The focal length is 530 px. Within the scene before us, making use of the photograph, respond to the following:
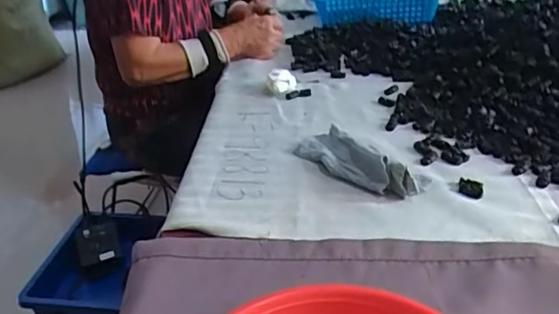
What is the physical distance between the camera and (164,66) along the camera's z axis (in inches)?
39.41

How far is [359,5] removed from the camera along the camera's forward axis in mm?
1210

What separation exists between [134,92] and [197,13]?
0.227 m

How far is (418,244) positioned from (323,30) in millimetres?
718

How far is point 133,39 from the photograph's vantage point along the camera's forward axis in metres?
0.955

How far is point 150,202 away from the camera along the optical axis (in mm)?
1176

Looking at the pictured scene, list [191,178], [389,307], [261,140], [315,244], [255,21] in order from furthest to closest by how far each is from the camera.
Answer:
[255,21]
[261,140]
[191,178]
[315,244]
[389,307]

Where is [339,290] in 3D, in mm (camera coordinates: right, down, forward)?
(52, 116, 460)

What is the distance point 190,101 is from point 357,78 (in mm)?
340

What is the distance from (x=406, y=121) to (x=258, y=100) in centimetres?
24.8

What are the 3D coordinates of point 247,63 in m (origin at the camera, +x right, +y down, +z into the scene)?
(-0.064, -0.186, 1.056)

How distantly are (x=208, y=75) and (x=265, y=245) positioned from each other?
559mm

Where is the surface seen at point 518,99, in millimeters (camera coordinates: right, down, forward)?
(343, -83, 762)

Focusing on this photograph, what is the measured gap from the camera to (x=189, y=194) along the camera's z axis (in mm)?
649

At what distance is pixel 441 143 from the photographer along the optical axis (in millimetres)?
727

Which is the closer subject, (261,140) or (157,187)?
(261,140)

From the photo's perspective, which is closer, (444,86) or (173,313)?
(173,313)

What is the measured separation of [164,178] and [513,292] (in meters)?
0.806

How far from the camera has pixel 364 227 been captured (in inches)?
22.89

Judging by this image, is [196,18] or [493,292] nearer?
[493,292]

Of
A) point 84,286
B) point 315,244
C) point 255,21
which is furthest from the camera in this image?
point 255,21

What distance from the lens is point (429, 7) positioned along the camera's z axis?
115.9 cm

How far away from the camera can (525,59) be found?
2.642 ft
